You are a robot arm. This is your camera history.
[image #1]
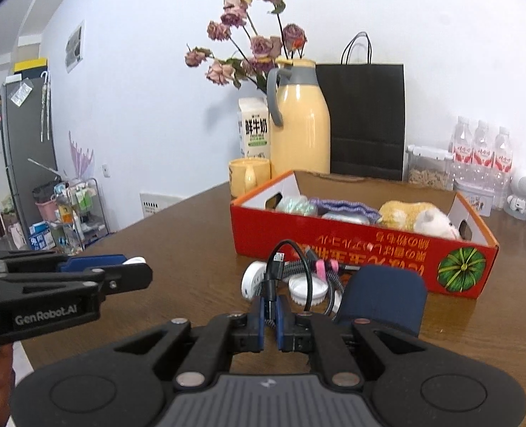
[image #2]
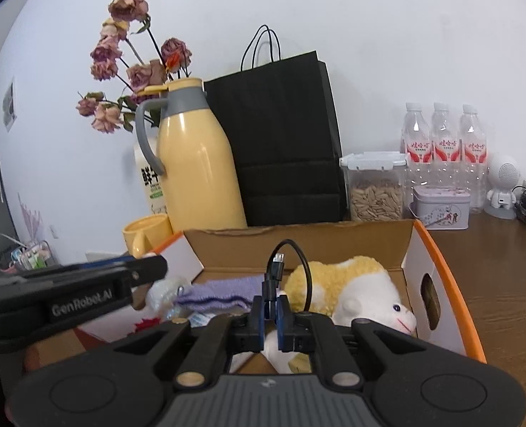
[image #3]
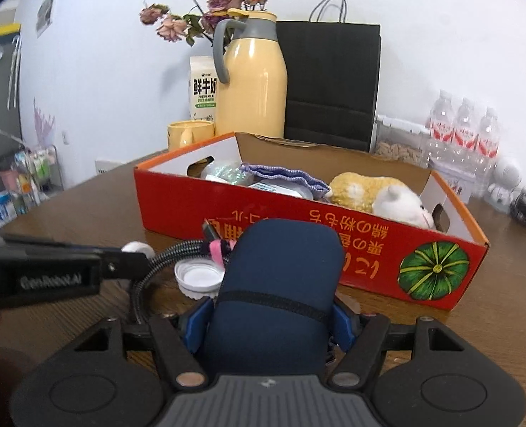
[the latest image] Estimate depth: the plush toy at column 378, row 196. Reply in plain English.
That's 24.9 cm.
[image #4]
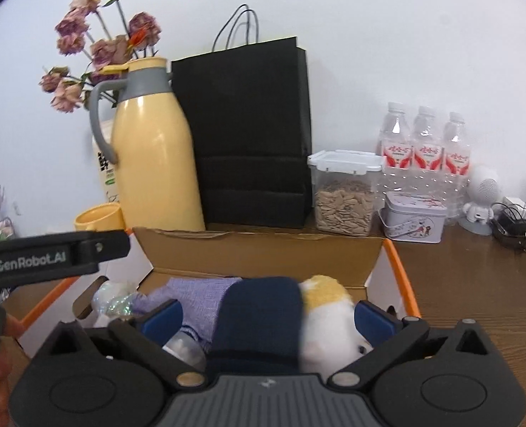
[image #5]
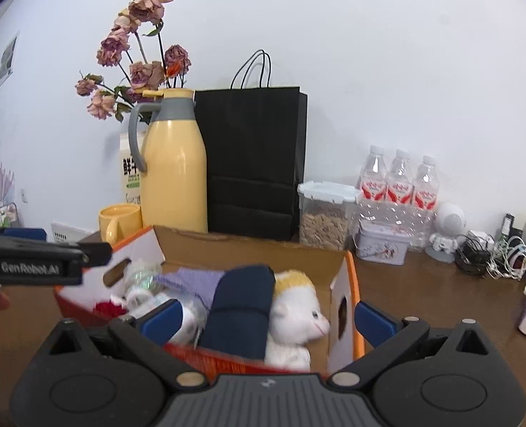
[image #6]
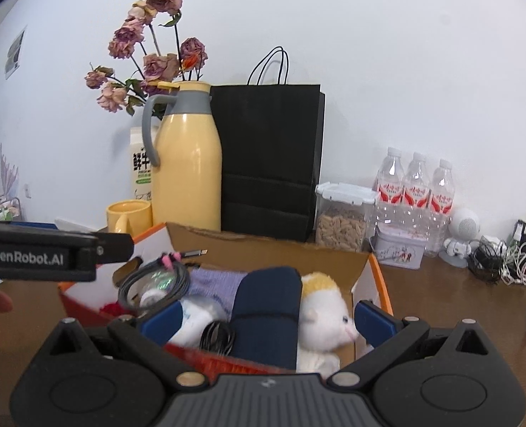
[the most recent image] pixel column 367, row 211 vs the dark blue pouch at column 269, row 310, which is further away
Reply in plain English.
pixel column 367, row 211
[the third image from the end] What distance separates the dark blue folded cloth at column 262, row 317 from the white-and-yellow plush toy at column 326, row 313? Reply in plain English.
Best guess: 4.7 cm.
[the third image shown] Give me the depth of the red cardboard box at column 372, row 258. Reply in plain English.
The red cardboard box at column 372, row 258 sits about 18.7 cm away.
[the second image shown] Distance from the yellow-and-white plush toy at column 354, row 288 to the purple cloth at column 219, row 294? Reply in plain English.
Roughly 11.4 cm in a straight line.
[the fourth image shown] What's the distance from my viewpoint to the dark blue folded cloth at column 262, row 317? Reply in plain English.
17.2 cm from the camera.
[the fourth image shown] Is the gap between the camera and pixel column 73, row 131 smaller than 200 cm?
yep
